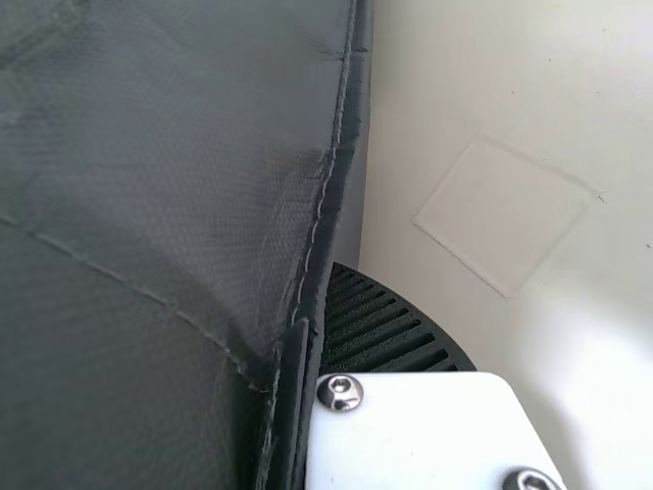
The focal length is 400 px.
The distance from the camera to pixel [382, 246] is 21.1 centimeters.
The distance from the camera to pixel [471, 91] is 19.8 centimeters.
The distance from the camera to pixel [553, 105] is 16.9 centimeters.
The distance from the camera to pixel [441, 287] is 18.3 centimeters.
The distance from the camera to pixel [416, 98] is 22.1 centimeters.
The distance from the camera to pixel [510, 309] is 16.0 centimeters.
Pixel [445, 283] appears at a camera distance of 18.2 centimeters.
